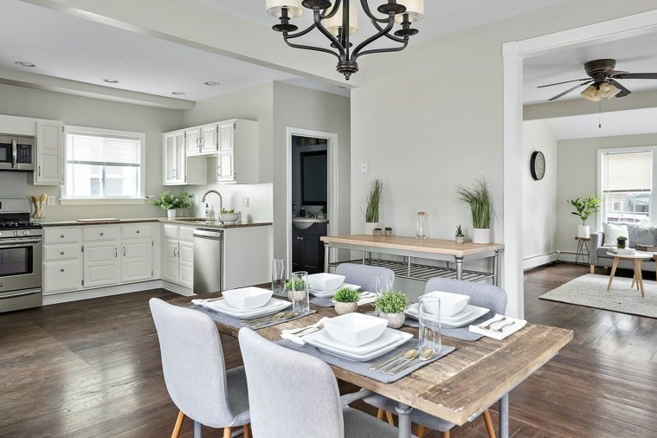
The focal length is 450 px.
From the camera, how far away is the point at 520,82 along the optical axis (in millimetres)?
3494

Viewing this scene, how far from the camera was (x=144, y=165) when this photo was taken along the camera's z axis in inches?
253

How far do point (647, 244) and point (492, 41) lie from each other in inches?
209

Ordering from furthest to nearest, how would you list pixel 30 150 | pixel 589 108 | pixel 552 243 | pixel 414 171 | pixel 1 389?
pixel 552 243
pixel 589 108
pixel 30 150
pixel 414 171
pixel 1 389

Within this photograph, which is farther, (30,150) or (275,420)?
(30,150)

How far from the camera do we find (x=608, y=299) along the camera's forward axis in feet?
16.8

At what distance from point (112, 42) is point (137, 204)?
2799mm

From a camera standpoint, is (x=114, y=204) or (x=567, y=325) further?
(x=114, y=204)

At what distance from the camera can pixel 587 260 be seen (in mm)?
7745

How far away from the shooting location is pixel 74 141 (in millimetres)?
5829

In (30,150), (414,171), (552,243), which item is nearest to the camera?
(414,171)

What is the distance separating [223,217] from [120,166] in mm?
1812

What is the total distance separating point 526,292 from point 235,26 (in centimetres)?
459

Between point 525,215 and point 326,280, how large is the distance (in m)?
5.81

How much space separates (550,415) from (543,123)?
6.21 meters

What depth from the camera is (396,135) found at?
14.3 feet

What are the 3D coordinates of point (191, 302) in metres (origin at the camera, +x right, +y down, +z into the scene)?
(-0.64, 0.39, 2.17)

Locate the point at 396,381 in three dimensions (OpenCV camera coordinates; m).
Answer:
(0.19, 0.45, 1.24)

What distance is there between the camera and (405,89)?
14.0 ft

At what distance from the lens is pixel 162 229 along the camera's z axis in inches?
237

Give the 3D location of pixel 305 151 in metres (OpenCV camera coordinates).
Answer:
(-0.31, -0.93, 6.25)

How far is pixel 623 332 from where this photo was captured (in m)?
3.87

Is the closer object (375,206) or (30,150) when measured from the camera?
(375,206)
